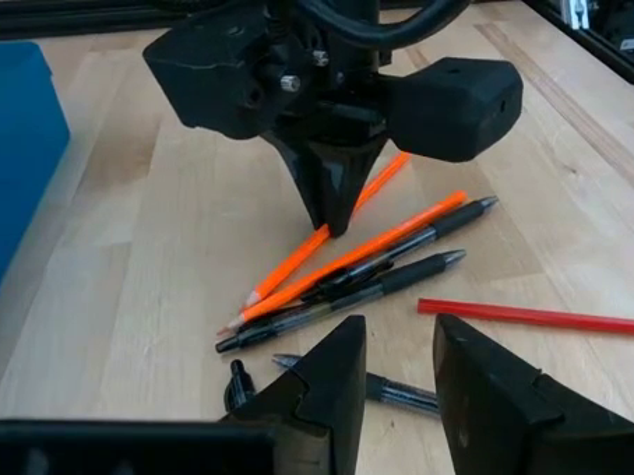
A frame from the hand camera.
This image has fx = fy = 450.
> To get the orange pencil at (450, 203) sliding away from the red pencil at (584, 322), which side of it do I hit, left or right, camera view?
right
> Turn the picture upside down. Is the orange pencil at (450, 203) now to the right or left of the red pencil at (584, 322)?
right
